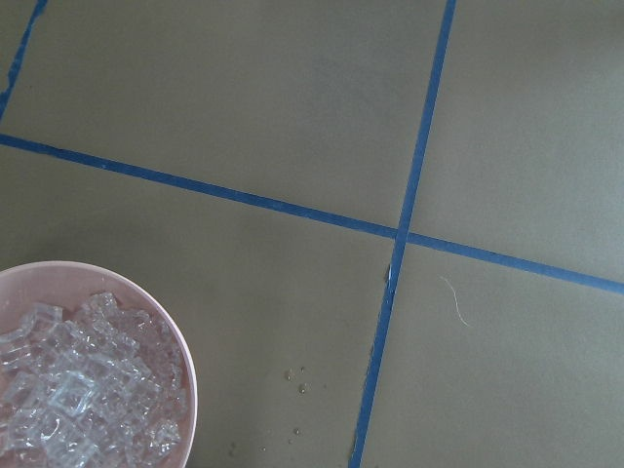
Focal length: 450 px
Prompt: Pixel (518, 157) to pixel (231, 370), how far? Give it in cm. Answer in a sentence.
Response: Going straight from pixel (518, 157) to pixel (231, 370) covers 34.1 cm.

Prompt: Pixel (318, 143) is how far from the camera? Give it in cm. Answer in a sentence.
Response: The camera sees pixel (318, 143) at a depth of 43.8 cm.

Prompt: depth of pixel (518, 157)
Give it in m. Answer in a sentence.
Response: From the lens, pixel (518, 157) is about 0.445 m away.

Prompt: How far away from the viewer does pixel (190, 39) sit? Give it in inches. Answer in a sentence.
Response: From where the picture was taken, pixel (190, 39) is about 17.7 in away.

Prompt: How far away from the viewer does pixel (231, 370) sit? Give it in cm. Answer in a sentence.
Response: Pixel (231, 370) lies at roughly 40.0 cm from the camera.

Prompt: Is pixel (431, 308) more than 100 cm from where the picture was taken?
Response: no

